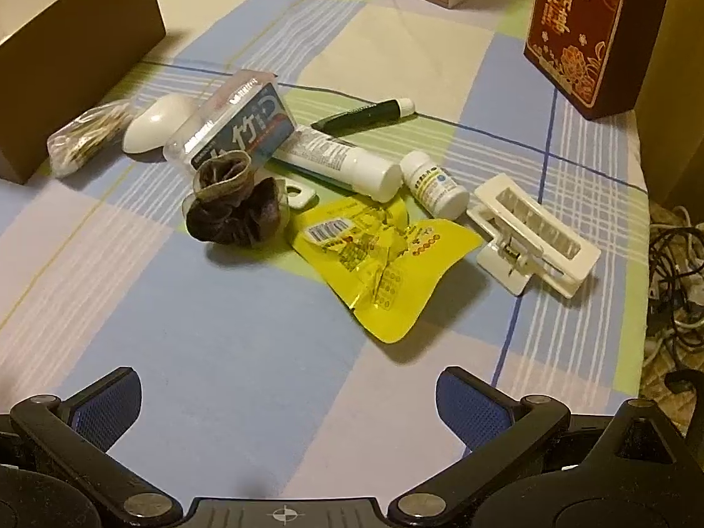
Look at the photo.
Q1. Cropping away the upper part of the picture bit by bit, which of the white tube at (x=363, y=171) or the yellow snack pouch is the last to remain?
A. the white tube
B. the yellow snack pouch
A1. B.

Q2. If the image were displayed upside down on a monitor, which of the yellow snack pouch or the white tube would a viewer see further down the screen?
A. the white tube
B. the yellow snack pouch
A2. A.

